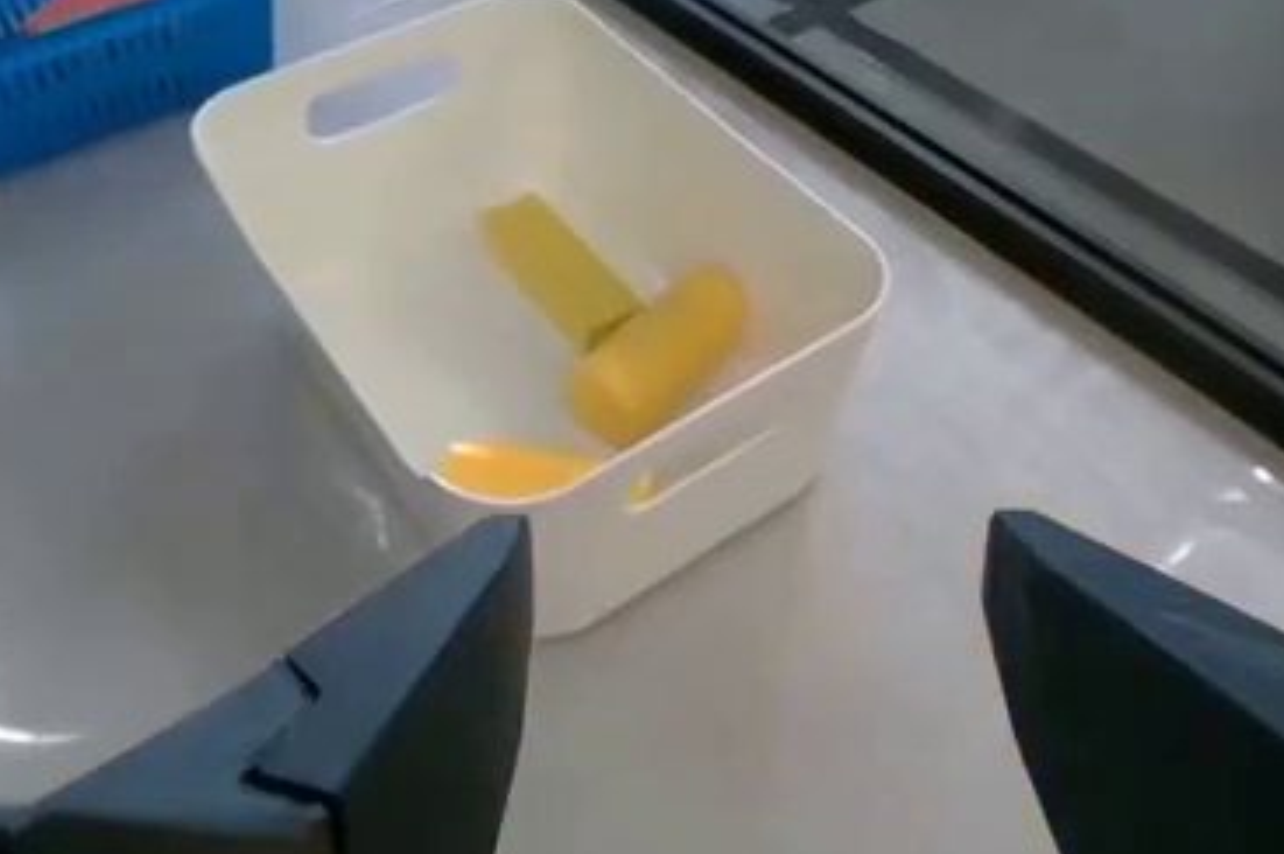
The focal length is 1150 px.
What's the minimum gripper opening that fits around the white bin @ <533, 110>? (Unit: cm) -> Just about 15.3 cm.
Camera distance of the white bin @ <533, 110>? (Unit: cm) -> It's about 41.8 cm away.
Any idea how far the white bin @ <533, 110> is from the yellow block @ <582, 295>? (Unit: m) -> 0.076 m
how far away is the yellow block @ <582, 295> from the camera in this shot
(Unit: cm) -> Around 39.5 cm.
